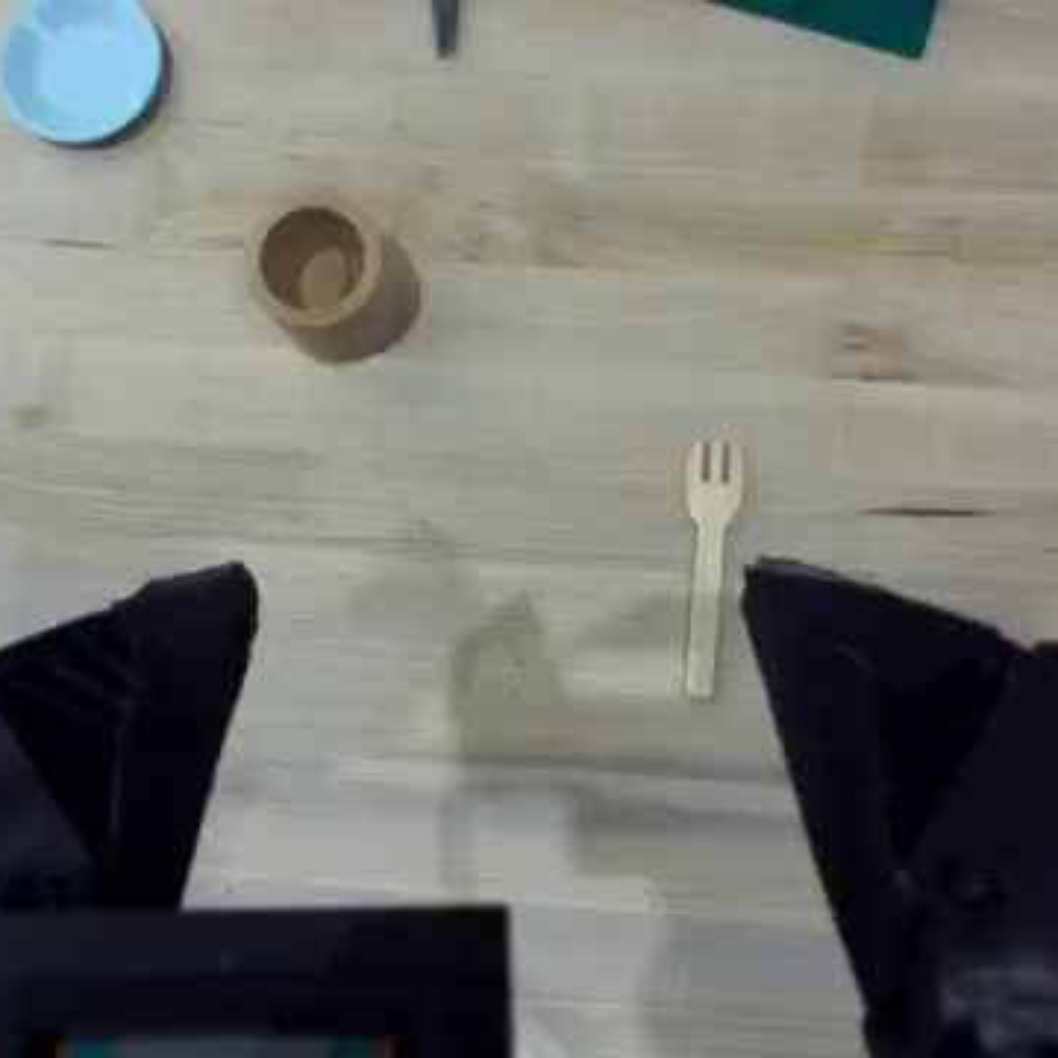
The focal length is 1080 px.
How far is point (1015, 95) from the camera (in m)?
0.493
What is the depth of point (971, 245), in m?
0.486
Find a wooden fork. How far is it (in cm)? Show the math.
Pixel: (706, 559)
Edge pixels: (714, 442), (714, 671)
Size in the image = 671 - 442 = 229 px
Actual size ≈ 10.1 cm
Depth = focal length × actual size / size in the image = 1080 × 10.1 / 229 = 47.6 cm
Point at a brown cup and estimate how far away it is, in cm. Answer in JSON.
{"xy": [324, 277], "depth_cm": 46.8}
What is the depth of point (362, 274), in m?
0.436
